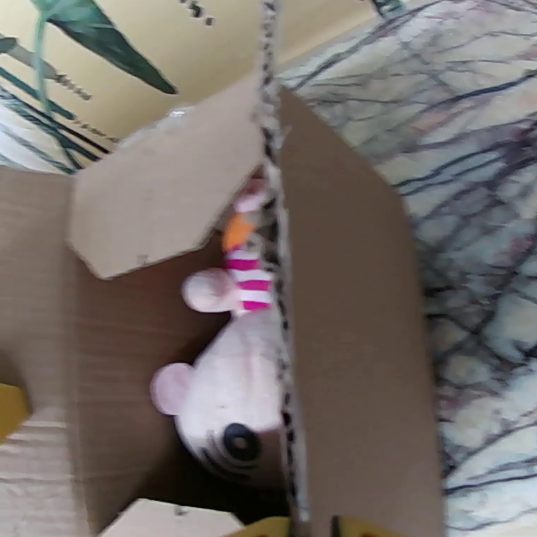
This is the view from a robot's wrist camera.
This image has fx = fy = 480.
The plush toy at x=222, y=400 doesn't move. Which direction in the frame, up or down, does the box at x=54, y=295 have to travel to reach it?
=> down
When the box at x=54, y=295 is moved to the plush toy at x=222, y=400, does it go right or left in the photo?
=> right
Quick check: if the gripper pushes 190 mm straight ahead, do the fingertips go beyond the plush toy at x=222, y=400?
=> yes
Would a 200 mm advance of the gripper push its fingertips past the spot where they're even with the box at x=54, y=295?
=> yes
